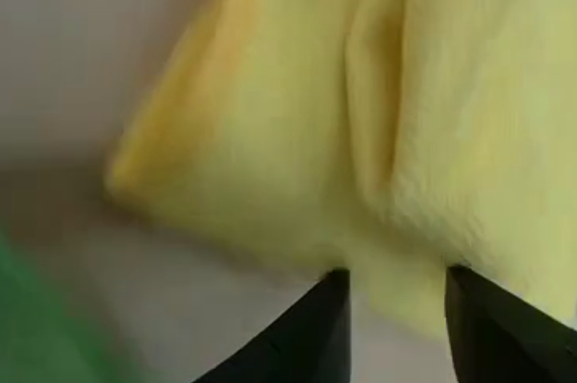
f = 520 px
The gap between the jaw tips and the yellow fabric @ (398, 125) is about 3 centimetres.
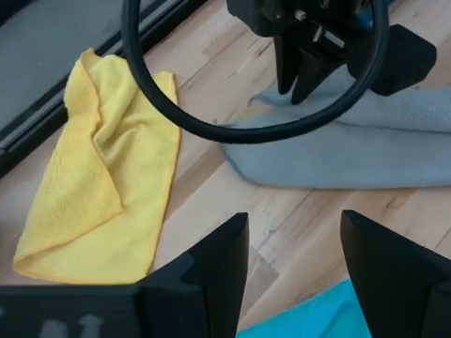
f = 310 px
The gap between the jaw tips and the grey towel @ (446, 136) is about 27 centimetres.
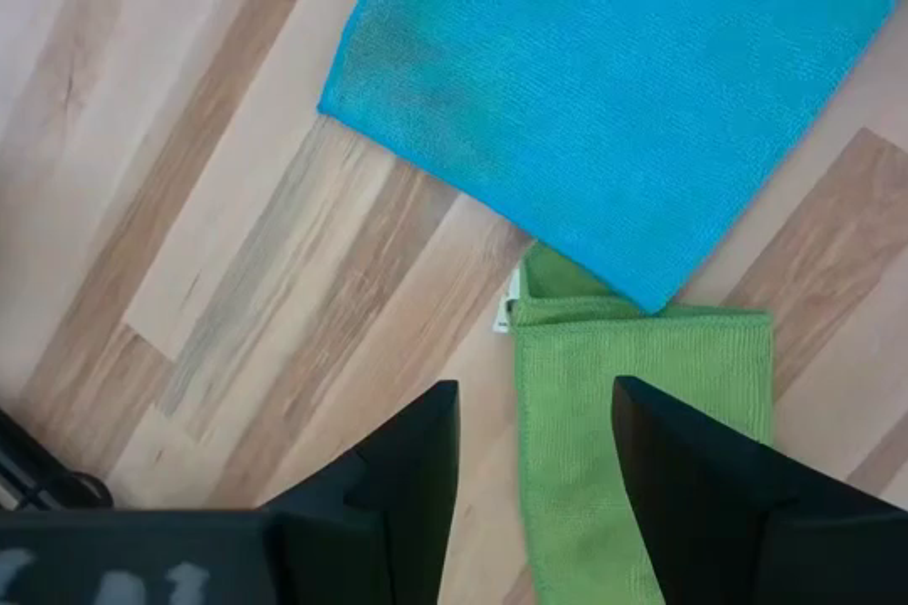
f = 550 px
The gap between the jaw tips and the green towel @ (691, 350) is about 15 centimetres.
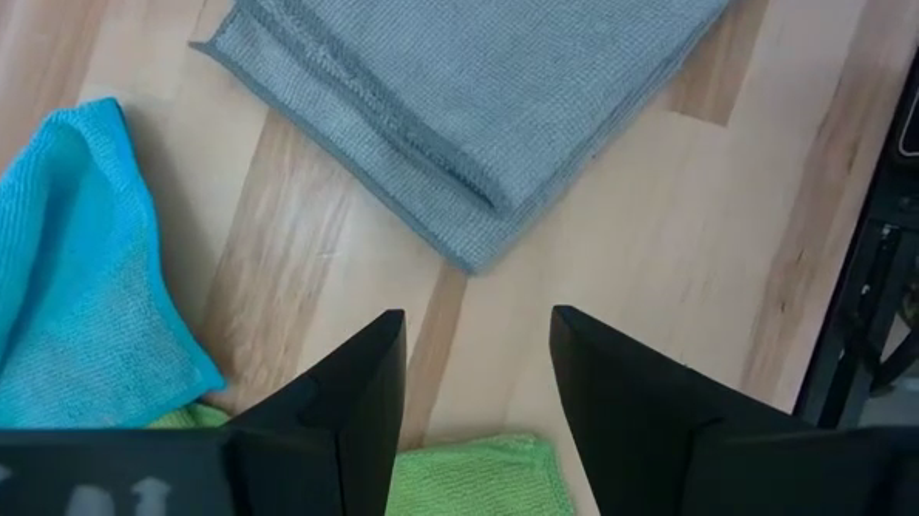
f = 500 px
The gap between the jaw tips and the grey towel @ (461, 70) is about 13 centimetres.
